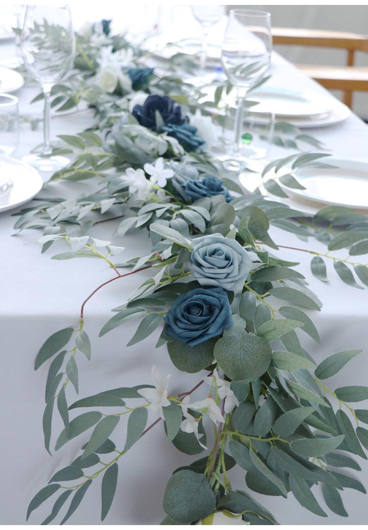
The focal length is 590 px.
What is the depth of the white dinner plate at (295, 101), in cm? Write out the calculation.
Edges: (247, 98), (331, 110)
True size ≈ 20.7 cm
Size in pixels = √((331 - 247)² + (110 - 98)²) = 85 px
Distance from the camera = focal length · true size / size in pixels = 590 · 20.7 / 85 = 143.7 cm
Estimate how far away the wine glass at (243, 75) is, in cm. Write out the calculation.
Edges: (248, 10), (241, 169)
True size ≈ 27.7 cm
Size in pixels = √((248 - 241)² + (169 - 10)²) = 159 px
Distance from the camera = focal length · true size / size in pixels = 590 · 27.7 / 159 = 102.8 cm
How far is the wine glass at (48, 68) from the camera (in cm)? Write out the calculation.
Edges: (47, 5), (47, 172)
True size ≈ 27.3 cm
Size in pixels = 172 - 5 = 167 px
Distance from the camera = focal length · true size / size in pixels = 590 · 27.3 / 167 = 96.4 cm
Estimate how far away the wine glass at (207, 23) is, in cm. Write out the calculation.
Edges: (202, 4), (202, 69)
True size ≈ 18.7 cm
Size in pixels = 69 - 4 = 65 px
Distance from the camera = focal length · true size / size in pixels = 590 · 18.7 / 65 = 169.7 cm
